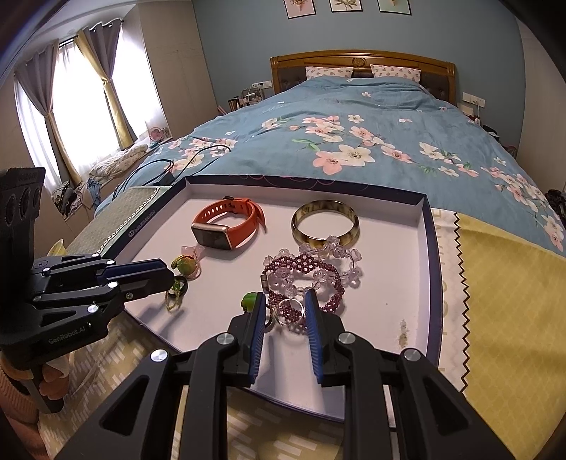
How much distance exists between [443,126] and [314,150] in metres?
0.802

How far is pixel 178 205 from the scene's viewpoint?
0.275 metres

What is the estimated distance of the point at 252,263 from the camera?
18.5 centimetres

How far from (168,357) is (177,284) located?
0.391 ft

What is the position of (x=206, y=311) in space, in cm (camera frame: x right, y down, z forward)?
(-6.1, 5.2, 15.7)

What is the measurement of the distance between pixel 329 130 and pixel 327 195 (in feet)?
1.480

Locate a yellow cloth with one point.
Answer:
[513, 300]

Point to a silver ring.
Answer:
(289,309)

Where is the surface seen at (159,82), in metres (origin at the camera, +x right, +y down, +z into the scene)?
(-1.348, -1.756, 1.558)

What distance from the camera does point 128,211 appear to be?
31.5 cm

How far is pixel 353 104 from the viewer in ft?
2.856

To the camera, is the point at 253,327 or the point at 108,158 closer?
the point at 253,327

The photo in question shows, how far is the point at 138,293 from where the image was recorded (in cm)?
12.4

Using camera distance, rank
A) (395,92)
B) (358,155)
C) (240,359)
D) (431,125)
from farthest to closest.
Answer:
1. (395,92)
2. (431,125)
3. (358,155)
4. (240,359)

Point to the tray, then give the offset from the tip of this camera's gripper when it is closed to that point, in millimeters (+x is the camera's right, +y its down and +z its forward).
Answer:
(429, 248), offset (111, -34, 12)

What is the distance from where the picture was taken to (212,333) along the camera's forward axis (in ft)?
0.469

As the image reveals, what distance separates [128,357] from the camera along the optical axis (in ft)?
0.430

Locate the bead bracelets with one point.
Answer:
[307, 272]

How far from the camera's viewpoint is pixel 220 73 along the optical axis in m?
2.026

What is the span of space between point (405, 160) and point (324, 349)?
531mm

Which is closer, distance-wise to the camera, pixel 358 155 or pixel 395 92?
pixel 358 155
